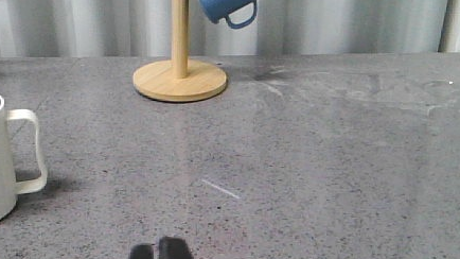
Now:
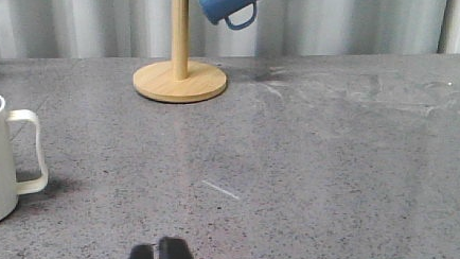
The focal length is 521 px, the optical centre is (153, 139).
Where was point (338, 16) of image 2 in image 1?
[339, 15]
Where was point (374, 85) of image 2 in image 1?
[375, 84]
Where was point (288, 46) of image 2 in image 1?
[289, 45]
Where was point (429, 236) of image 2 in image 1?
[430, 235]
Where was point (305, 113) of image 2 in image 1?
[306, 112]
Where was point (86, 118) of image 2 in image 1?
[85, 117]
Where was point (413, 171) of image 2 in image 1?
[414, 170]
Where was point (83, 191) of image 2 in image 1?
[82, 191]
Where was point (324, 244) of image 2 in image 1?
[324, 244]
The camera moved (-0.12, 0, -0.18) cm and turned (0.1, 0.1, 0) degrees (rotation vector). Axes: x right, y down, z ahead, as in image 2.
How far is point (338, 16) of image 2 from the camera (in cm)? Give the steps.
Match in image 1: (339, 15)
Lens distortion: small
Corrected for the turn = (339, 15) rotated by (-0.1, -0.1, 0) degrees = (338, 16)
Disparity in x = 338 - 338 = 0 px, too small to triangulate
Depth ≈ 79.4 cm
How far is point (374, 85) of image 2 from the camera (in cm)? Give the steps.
Match in image 1: (375, 84)
Lens distortion: small
Corrected for the turn = (375, 84) rotated by (-0.1, -0.1, 0) degrees = (374, 85)
Disparity in x = 374 - 374 = 0 px, too small to triangulate
Depth ≈ 67.3 cm
